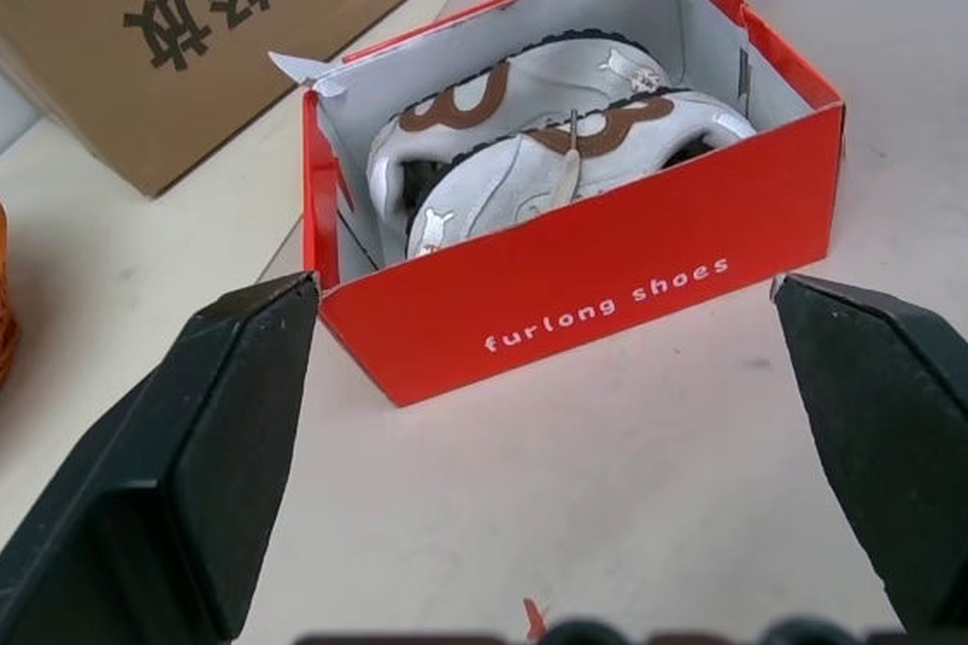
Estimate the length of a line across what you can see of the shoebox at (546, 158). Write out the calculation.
Actual size: about 18.9 cm
Edge pixels: (304, 256), (801, 56)
Size in the image = sqrt((801 - 304)^2 + (256 - 56)^2) = 536 px
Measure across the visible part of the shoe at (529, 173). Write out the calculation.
Actual size: about 12.8 cm
Edge pixels: (416, 216), (721, 103)
Size in the image = sqrt((721 - 416)^2 + (216 - 103)^2) = 325 px
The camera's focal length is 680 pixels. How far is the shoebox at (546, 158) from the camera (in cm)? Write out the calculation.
Distance = focal length * actual size / size in the image = 680 * 18.9 / 536 = 24.0 cm
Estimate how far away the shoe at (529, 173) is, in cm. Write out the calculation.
Distance = focal length * actual size / size in the image = 680 * 12.8 / 325 = 26.8 cm
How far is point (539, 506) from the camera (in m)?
0.241
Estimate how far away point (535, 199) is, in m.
0.268
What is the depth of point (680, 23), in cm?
33.2
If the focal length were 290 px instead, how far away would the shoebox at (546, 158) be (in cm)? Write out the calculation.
Distance = focal length * actual size / size in the image = 290 * 18.9 / 536 = 10.2 cm
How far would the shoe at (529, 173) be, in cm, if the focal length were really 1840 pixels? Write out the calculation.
Distance = focal length * actual size / size in the image = 1840 * 12.8 / 325 = 72.5 cm
